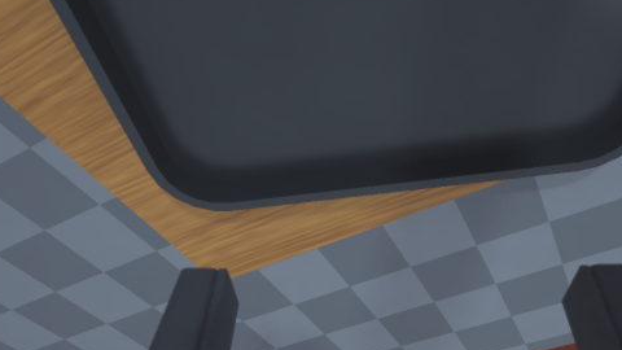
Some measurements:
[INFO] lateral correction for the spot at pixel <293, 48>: left
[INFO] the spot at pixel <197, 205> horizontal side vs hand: left
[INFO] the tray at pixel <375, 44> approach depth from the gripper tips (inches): 6.6
